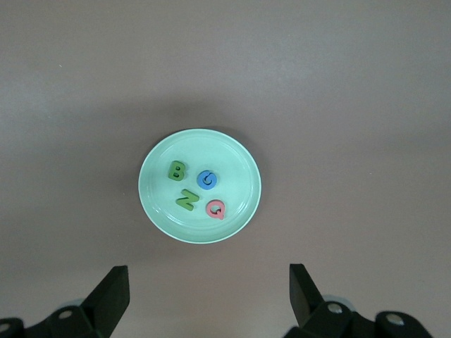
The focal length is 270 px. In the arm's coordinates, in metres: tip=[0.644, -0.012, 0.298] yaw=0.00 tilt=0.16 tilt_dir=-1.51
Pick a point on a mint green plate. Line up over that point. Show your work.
Mint green plate: at (202, 149)
Going straight down, the gripper lands at: (216, 157)
Error right in the picture ≈ -0.023 m
Error up in the picture ≈ 0.014 m
Picture right, in the arm's axes = (cos(yaw), sin(yaw)) = (cos(0.00), sin(0.00)) = (1.000, 0.000)
Picture up, in the arm's axes = (-sin(yaw), cos(yaw)) = (0.000, 1.000)
Move = error right × picture right + error up × picture up = -0.023 × (1.000, 0.000) + 0.014 × (0.000, 1.000) = (-0.023, 0.014) m
Goal = tip + move = (0.644, -0.012) + (-0.023, 0.014) = (0.621, 0.002) m
Distance to move = √((-0.023)² + 0.014²) = 0.027 m
Lined up to begin with (within 0.02 m)? 0.027 ≥ 0.02, so no
